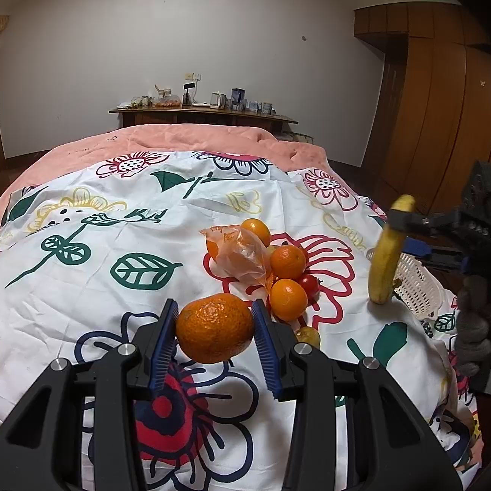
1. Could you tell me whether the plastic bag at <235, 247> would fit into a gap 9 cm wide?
Yes.
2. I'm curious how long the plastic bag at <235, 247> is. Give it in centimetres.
About 8.2 cm.
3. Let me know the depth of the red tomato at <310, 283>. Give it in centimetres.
About 22.9 cm.
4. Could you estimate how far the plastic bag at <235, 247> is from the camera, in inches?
About 8.7 in.
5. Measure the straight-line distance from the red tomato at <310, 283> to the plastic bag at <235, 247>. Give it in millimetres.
About 91 mm.
